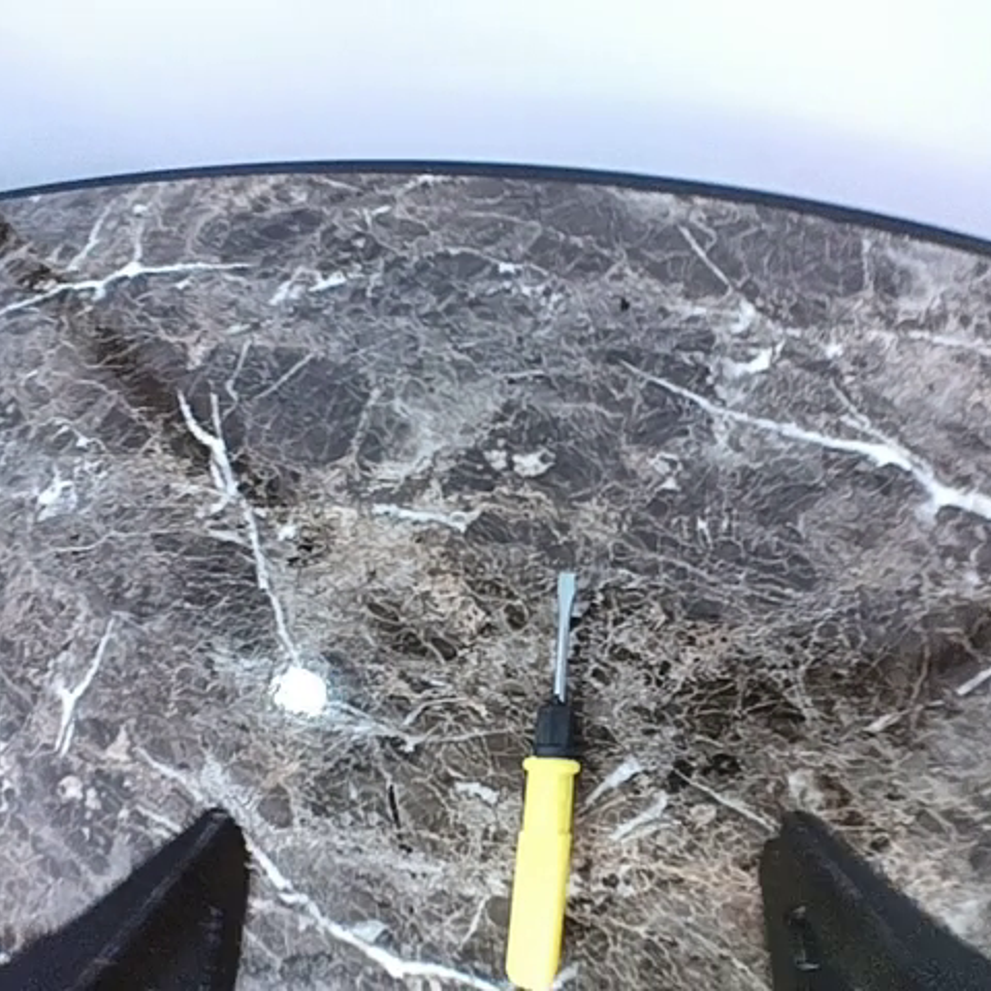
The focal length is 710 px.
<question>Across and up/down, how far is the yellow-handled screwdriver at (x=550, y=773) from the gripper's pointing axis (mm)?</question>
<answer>14 right, 92 down</answer>
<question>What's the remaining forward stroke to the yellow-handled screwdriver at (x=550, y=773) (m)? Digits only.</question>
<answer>0.100</answer>
